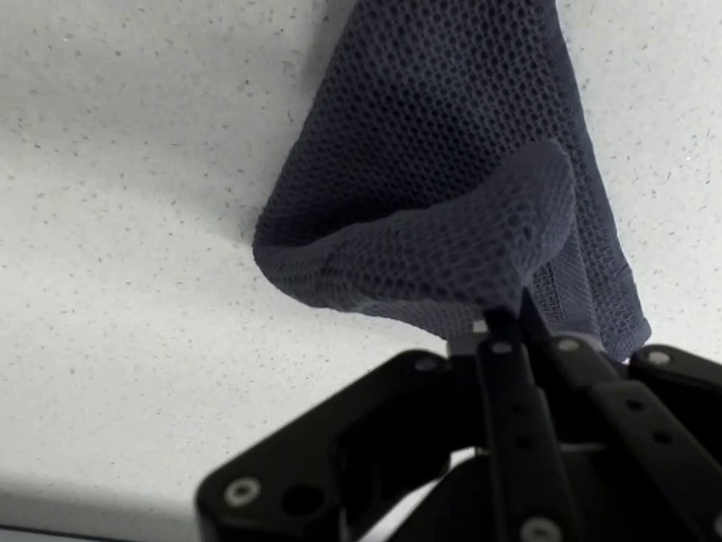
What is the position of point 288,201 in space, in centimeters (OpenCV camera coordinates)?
(-3.5, -3.4, 26.7)

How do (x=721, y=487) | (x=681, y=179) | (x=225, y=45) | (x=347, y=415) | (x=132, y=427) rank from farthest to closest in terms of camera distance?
(x=132, y=427) > (x=681, y=179) > (x=225, y=45) > (x=347, y=415) > (x=721, y=487)

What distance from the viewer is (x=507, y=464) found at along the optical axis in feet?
0.266

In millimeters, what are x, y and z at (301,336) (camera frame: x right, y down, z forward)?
(-38, 42, 362)

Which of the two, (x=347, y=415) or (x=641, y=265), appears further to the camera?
(x=641, y=265)

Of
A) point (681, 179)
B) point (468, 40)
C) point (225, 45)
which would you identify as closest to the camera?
point (468, 40)

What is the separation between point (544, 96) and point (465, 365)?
6.41 inches

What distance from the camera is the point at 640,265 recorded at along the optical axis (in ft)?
1.059

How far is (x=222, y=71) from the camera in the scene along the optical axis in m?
0.255

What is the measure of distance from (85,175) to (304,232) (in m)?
0.116

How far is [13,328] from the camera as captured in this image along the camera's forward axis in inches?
14.06

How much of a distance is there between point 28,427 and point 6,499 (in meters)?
0.110

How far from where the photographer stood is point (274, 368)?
380 mm

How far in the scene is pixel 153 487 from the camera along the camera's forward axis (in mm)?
472

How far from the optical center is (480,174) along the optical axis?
0.256 metres

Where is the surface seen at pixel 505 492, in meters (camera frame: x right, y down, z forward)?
(0.020, 0.031, 0.076)

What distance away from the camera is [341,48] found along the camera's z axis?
0.231 metres

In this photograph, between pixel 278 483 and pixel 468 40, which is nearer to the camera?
pixel 278 483

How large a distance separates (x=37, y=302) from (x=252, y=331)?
125 mm

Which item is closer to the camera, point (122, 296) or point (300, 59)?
point (300, 59)

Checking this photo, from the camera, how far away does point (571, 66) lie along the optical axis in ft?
0.766

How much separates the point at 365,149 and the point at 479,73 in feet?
0.196

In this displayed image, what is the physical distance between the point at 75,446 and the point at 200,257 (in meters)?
0.218
